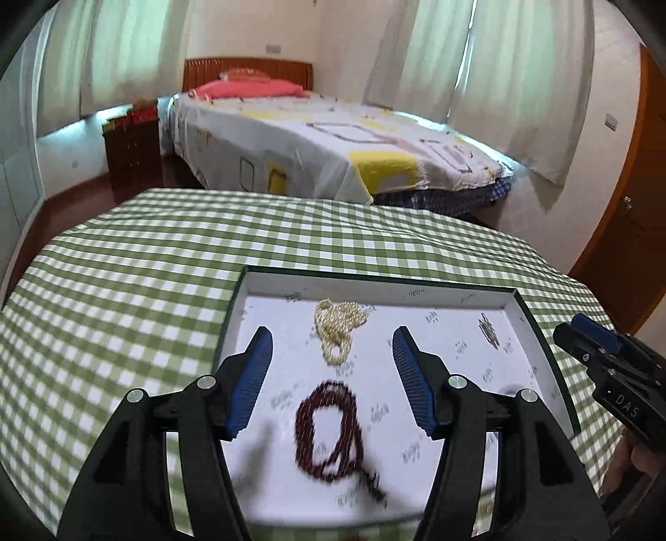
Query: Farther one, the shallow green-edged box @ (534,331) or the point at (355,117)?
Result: Looks like the point at (355,117).
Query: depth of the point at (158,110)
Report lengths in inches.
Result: Roughly 55.0 inches from the viewpoint.
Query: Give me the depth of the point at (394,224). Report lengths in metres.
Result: The camera is 0.445 metres from the point at (394,224).
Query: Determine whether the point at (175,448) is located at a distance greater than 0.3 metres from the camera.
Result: No.
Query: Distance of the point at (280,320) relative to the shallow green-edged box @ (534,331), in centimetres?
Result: Roughly 29.1 centimetres.
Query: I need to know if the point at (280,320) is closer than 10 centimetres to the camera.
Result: No.
